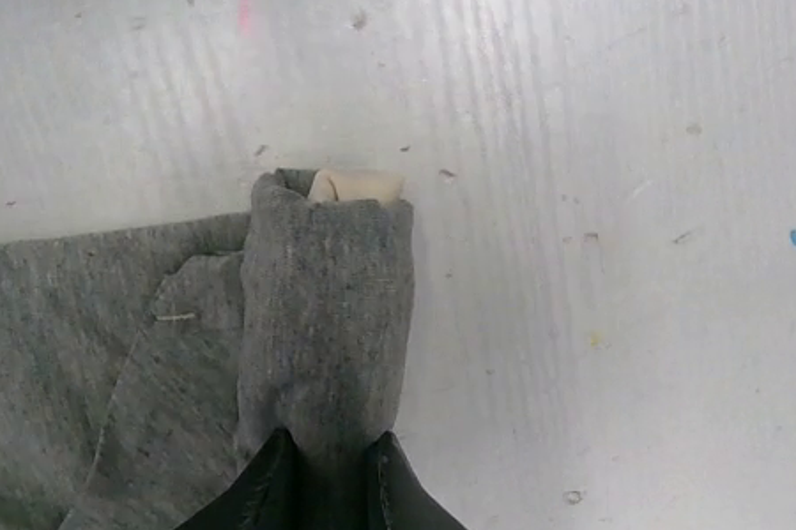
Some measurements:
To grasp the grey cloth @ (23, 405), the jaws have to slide left.
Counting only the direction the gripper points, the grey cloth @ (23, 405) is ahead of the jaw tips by 0.7 centimetres.
